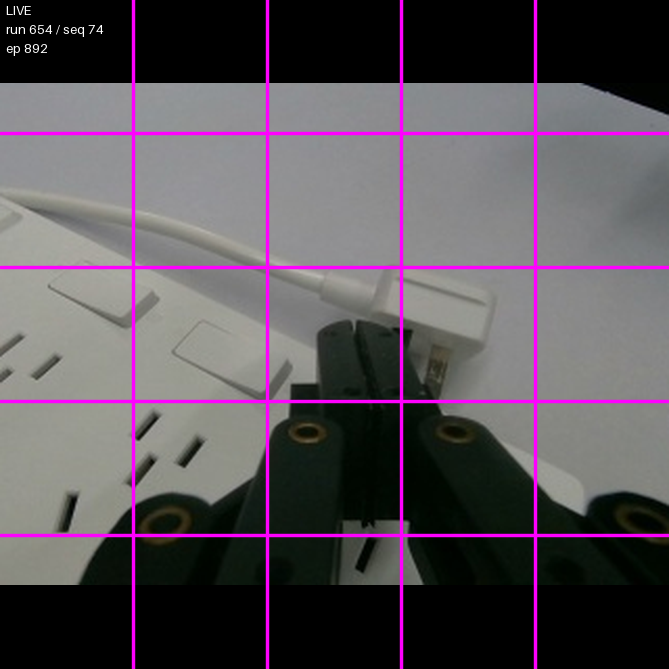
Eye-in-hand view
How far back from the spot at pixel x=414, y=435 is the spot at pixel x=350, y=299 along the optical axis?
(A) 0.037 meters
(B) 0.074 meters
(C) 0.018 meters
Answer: B
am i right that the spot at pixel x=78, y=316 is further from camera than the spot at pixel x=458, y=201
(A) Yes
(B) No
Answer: B
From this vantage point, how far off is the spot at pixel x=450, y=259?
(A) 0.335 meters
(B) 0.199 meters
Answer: B
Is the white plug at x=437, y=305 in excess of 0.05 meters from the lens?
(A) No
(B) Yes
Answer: B
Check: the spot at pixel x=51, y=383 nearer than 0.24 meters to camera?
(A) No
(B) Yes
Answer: B
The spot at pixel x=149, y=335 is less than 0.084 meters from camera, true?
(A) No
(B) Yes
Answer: A
